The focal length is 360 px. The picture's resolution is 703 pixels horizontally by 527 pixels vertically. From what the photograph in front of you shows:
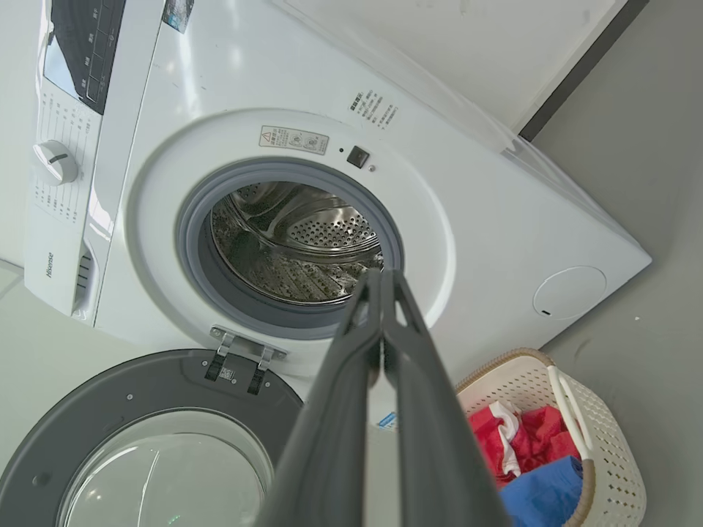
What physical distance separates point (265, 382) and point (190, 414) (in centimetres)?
12.4

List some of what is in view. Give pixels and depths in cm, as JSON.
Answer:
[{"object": "dial", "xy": [56, 161], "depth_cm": 46.7}]

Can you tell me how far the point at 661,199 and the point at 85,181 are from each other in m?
0.869

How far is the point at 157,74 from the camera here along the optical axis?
39.3cm

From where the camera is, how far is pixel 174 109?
413 mm

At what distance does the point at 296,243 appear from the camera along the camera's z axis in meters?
0.939

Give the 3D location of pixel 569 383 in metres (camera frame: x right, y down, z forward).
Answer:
(0.270, 0.148, 0.429)

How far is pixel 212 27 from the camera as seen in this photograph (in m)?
0.360

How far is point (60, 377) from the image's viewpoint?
1.156m

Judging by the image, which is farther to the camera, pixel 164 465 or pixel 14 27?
pixel 14 27

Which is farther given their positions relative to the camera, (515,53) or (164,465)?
(515,53)

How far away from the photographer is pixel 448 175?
43.6cm

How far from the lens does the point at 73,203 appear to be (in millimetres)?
516

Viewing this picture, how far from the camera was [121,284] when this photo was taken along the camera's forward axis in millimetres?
590

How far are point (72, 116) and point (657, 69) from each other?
1000 millimetres

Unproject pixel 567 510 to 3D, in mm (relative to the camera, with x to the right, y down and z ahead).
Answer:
(233, 268, 370)

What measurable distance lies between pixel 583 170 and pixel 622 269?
13.20 inches
